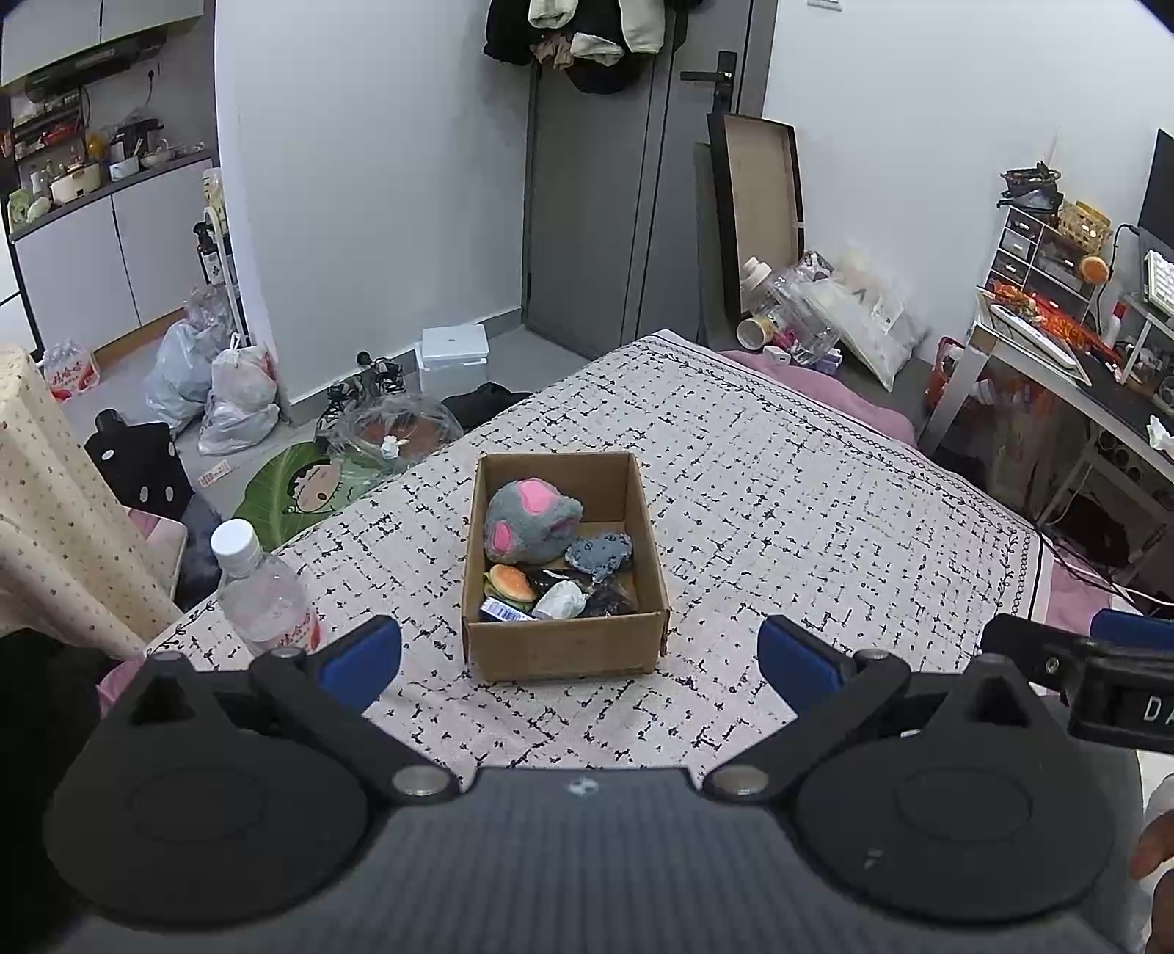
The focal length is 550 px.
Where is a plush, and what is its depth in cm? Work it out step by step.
Location: (532, 525)
Edges: (533, 478), (533, 563)
Size in pixels = 563 - 478 = 85 px
Physical size: about 7.8 cm
Depth = focal length * physical size / size in pixels = 550 * 7.8 / 85 = 50.5 cm
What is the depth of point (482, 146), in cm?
137.6
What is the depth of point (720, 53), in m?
0.958
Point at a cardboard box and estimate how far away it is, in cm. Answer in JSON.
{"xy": [605, 481], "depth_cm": 54.4}
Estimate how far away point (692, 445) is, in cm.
68.9
